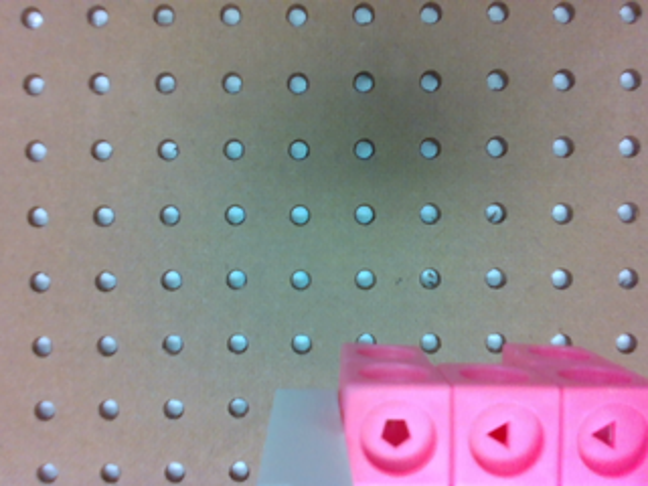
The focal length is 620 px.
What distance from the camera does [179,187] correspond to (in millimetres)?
234

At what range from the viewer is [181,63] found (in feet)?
0.763

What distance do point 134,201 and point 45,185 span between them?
0.034 meters

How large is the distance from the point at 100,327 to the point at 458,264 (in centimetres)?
13.8

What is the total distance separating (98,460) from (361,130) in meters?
0.161

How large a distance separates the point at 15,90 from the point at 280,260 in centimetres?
11.7

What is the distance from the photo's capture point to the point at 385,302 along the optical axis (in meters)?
0.236

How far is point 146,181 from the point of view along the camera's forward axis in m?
0.234

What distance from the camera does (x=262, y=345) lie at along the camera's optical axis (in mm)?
237

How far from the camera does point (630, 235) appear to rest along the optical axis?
9.25 inches

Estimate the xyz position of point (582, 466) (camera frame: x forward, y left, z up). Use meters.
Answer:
(0.106, -0.043, -0.038)

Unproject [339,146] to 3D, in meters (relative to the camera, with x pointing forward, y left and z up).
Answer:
(0.234, -0.005, 0.036)

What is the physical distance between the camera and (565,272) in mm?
236

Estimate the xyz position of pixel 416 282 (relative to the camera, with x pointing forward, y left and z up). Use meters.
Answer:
(0.236, -0.034, -0.015)

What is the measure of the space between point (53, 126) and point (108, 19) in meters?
0.045

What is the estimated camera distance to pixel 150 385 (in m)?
0.238

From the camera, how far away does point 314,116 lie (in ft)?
0.765

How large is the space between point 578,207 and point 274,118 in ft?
0.389
